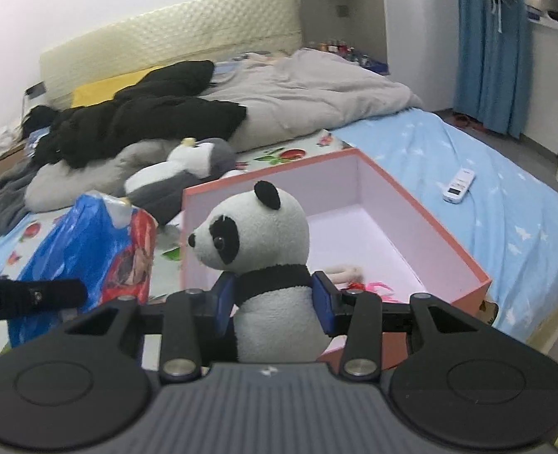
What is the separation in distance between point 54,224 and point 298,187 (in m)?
0.643

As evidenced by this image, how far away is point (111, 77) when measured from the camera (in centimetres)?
162.0

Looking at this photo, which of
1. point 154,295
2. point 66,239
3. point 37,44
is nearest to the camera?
point 66,239

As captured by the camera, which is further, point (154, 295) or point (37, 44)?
point (37, 44)

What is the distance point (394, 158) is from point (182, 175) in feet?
1.609

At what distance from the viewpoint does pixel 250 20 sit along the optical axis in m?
1.688

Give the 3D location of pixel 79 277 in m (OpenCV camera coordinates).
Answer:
(-0.127, 0.035, 0.166)

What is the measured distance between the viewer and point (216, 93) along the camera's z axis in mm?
1027

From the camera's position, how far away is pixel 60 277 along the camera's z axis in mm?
157

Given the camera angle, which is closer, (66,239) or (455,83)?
(66,239)

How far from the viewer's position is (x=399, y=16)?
153.3cm

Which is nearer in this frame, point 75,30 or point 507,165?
point 507,165

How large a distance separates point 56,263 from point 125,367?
0.151 m

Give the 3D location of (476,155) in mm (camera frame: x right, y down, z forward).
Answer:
(517, -174, 669)

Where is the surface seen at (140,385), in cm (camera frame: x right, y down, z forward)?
(-2.6, 3.1, 4.9)

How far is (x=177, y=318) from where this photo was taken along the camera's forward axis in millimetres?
79

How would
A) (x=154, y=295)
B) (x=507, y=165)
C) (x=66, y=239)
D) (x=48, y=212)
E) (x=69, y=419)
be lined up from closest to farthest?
(x=69, y=419)
(x=66, y=239)
(x=154, y=295)
(x=507, y=165)
(x=48, y=212)

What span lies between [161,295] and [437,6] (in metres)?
2.354

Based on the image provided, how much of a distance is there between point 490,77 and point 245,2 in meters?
1.790

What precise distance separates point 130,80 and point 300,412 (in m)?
2.026

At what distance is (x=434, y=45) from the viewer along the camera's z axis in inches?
67.76

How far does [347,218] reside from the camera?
55.3 centimetres

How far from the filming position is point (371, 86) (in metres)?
1.006
